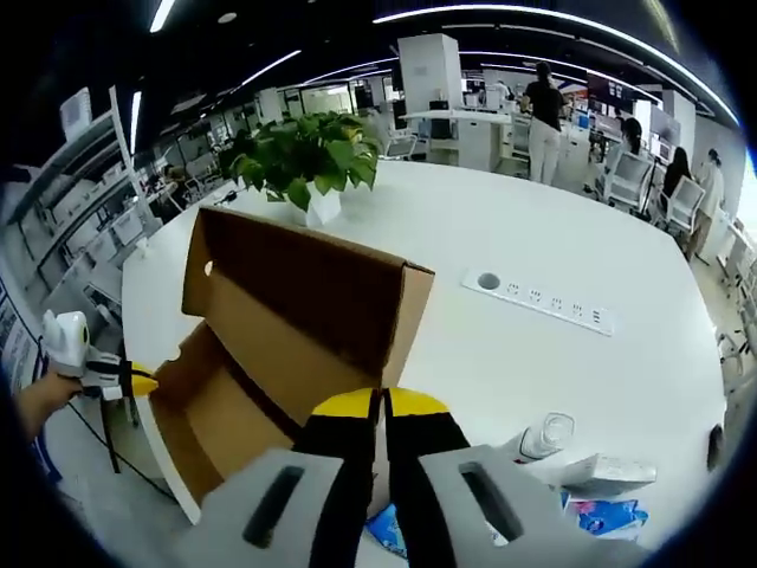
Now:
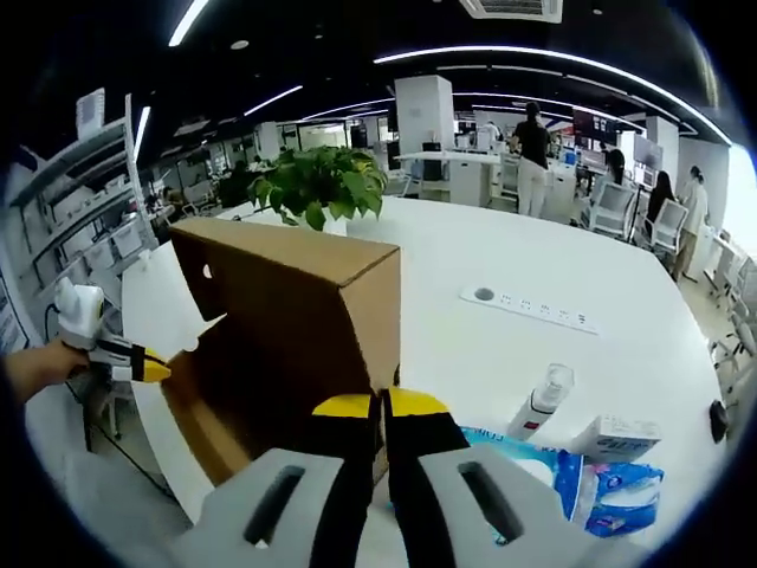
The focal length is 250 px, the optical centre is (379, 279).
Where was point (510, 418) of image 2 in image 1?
[504, 439]
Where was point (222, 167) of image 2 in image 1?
[225, 137]
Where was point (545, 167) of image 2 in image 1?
[558, 129]
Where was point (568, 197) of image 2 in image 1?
[582, 161]
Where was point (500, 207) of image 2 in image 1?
[511, 170]
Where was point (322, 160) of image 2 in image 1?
[304, 130]
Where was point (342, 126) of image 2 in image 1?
[346, 87]
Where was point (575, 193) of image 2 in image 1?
[589, 158]
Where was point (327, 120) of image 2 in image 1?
[329, 82]
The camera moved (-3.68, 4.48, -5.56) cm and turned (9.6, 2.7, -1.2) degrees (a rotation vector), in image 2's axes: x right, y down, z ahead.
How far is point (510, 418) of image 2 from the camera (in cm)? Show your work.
Same point in image 1: (504, 439)
Lens distortion: too large to triangulate
Depth by eye: about 24.5 cm
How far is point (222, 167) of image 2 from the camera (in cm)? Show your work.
Same point in image 1: (225, 137)
Lens distortion: too large to triangulate
Depth by eye: about 507.8 cm
